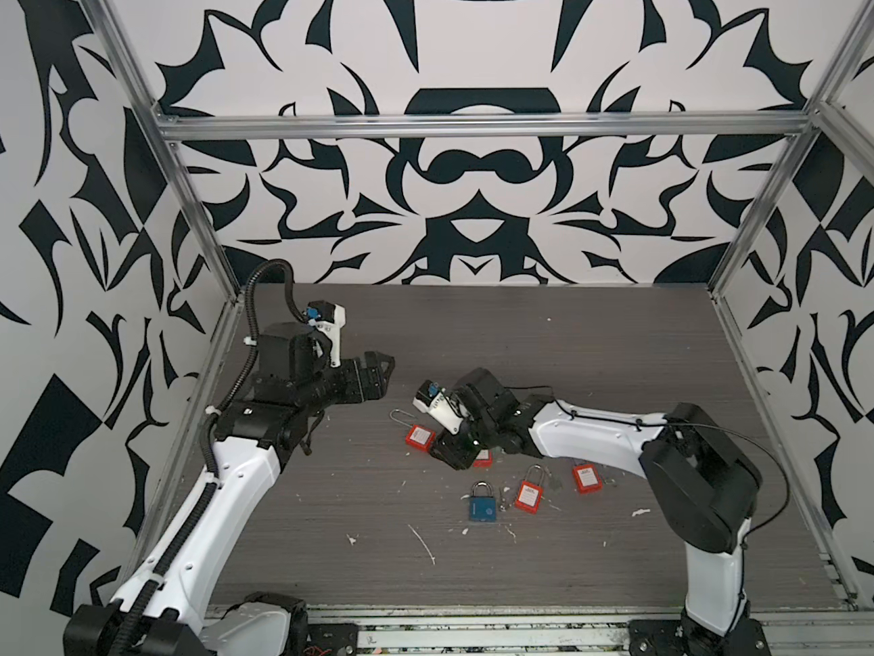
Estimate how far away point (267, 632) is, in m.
0.61
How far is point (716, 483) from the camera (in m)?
0.52
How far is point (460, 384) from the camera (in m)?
0.75
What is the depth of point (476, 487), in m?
0.91
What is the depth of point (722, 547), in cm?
50.4
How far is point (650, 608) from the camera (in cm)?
80.4
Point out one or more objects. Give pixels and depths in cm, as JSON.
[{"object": "red padlock", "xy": [586, 476], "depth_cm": 91.6}]
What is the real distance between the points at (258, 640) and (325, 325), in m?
0.39
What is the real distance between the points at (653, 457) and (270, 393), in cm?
42.8
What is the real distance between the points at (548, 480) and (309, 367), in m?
0.51
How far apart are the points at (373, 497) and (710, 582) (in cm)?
54.6
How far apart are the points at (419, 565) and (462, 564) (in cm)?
7.0
